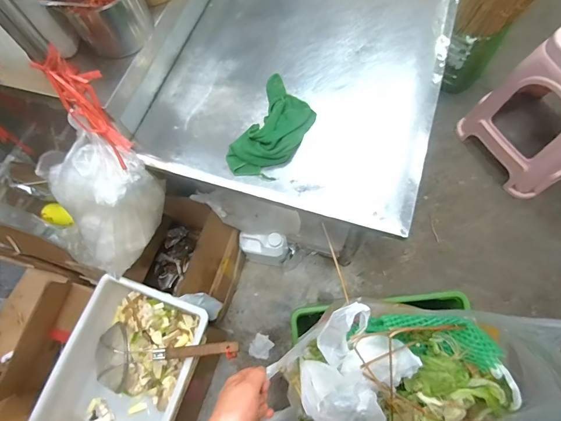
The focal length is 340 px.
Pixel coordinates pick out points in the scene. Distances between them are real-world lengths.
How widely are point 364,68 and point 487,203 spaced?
0.904m

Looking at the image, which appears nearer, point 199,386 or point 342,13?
point 342,13

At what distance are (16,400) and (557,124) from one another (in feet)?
6.629

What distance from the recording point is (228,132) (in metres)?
0.718

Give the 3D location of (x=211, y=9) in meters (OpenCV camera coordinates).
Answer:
(-0.176, -0.515, 0.865)

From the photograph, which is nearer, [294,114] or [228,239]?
[294,114]

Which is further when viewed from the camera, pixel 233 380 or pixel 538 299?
pixel 538 299

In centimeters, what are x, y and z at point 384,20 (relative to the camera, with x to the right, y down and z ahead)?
(24.7, -45.3, 80.5)

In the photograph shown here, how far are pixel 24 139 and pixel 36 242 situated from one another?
1.144ft

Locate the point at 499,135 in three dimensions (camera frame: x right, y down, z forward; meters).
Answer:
(0.791, -0.273, 1.228)

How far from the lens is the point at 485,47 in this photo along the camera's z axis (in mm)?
1334

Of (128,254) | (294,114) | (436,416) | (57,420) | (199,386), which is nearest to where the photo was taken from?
(436,416)

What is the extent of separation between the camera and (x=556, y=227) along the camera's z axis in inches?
49.55

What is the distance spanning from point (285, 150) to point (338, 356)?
15.17 inches

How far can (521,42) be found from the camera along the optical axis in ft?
5.084

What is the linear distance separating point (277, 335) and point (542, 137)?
136.1cm

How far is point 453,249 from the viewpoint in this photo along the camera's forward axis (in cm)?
122.5

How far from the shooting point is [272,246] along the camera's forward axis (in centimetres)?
109.3

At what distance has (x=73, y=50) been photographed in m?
0.643

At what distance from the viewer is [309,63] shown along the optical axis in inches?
30.80

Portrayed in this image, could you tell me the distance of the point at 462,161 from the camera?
54.59 inches

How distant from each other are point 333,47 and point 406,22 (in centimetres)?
17.7

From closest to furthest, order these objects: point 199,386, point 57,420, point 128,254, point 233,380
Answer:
point 233,380, point 128,254, point 57,420, point 199,386
